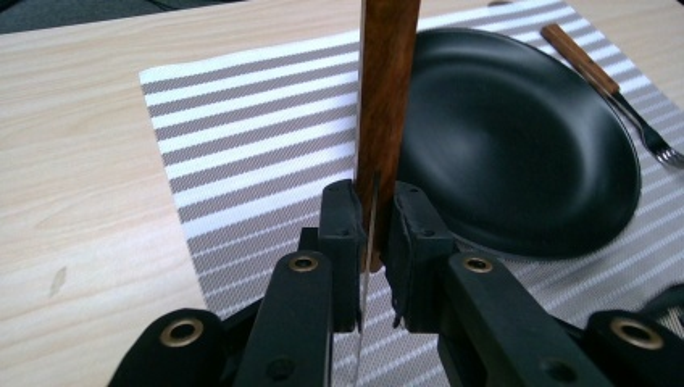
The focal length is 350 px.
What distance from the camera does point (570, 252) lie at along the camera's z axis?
215 mm

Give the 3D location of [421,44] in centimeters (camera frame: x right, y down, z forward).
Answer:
(6.7, -12.6, 29.4)

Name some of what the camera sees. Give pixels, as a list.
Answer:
- brown wooden handle (387,97)

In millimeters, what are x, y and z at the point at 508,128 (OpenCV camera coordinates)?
(135, -53, 283)

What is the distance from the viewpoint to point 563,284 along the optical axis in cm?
23.1

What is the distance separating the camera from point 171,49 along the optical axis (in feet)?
0.949

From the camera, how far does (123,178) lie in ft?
0.749

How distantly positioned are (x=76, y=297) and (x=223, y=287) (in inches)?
3.08

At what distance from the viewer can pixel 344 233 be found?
0.259 ft

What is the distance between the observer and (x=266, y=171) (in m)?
0.244

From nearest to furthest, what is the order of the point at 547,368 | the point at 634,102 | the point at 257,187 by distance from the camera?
the point at 547,368 → the point at 257,187 → the point at 634,102

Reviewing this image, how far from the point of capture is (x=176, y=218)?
220mm

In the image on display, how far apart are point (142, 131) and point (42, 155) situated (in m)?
0.062

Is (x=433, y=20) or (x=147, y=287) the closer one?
(x=147, y=287)

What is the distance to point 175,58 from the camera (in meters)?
0.284

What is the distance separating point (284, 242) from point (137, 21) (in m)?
0.241

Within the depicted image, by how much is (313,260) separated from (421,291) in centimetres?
2.7
